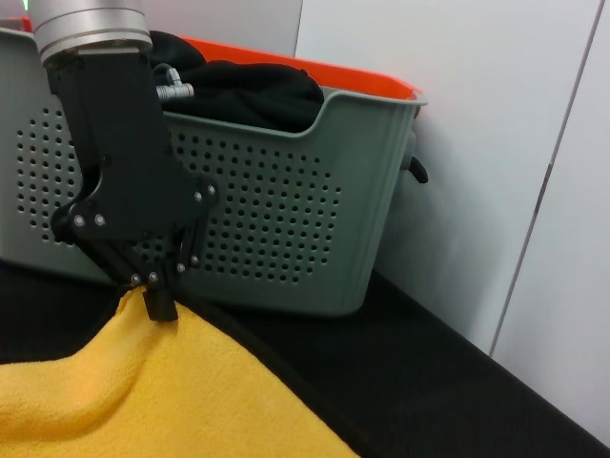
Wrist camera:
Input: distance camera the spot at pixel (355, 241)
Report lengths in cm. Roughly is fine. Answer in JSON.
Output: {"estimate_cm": 48}
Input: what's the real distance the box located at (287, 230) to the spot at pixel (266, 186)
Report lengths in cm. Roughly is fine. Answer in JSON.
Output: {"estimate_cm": 4}
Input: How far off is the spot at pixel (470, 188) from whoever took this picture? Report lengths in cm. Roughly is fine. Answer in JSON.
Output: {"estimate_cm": 57}
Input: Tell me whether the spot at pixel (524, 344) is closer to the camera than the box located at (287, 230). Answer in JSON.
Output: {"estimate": false}
